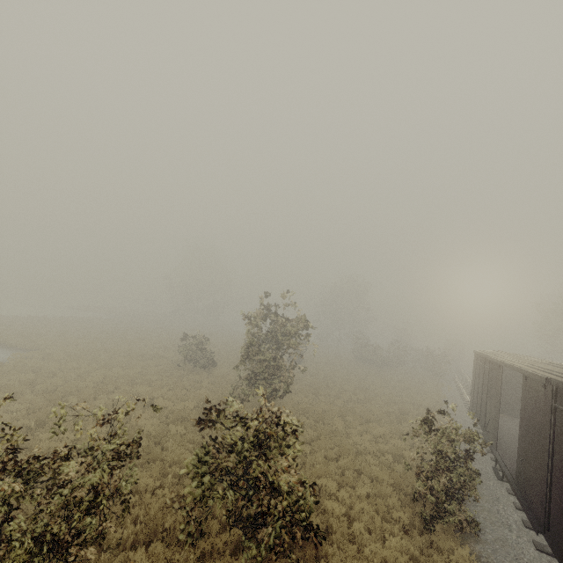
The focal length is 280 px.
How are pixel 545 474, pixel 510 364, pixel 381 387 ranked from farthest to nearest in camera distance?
pixel 381 387 → pixel 510 364 → pixel 545 474

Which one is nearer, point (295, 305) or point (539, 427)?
point (539, 427)

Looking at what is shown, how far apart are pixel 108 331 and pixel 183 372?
57.1 feet

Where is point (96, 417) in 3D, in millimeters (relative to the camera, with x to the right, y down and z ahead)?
(-3474, 2550, 5281)

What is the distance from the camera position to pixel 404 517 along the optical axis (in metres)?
8.61

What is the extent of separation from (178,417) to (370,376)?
2442cm

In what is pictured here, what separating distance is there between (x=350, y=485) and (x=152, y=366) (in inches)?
654

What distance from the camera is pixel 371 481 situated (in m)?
11.1

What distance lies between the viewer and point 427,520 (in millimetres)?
8344

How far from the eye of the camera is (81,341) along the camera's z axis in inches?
1014

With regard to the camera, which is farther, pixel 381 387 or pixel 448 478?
pixel 381 387

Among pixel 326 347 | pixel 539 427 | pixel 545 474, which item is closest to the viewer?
pixel 545 474

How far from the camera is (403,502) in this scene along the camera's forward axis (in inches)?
378

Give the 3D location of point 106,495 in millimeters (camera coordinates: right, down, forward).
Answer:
(-3198, 3903, 5129)

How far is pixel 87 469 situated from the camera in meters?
4.89

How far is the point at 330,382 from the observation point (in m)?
25.9

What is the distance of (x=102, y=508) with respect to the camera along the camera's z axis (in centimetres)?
473

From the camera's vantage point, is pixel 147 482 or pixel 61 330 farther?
pixel 61 330

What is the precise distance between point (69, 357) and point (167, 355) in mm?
7757

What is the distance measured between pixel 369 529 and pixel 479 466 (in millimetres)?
7832

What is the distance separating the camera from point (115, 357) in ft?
72.4

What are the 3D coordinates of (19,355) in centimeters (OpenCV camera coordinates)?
(-1708, 485, 1838)
